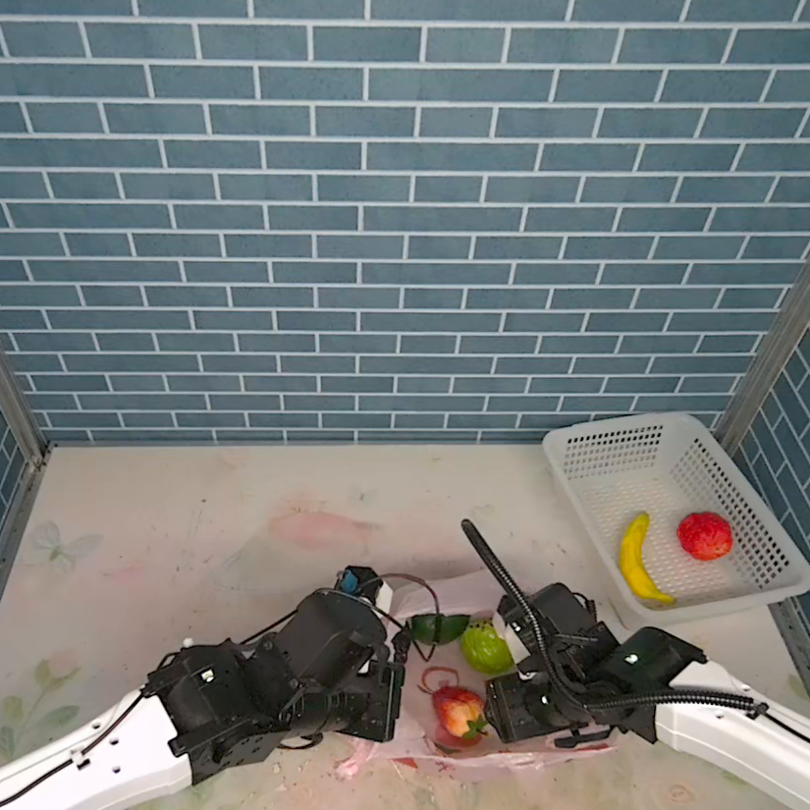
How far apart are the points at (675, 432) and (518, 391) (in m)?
0.255
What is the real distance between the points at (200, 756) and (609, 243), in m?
0.868
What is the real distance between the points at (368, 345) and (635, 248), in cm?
40.0
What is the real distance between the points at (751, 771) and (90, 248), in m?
0.976
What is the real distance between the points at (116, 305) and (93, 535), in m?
0.349
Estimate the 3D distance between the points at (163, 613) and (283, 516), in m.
0.237
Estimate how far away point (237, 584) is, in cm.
106.6
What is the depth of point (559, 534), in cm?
112.1
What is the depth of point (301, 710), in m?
0.552
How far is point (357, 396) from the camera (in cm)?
120.4
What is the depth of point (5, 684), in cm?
95.7
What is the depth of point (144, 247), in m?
0.997
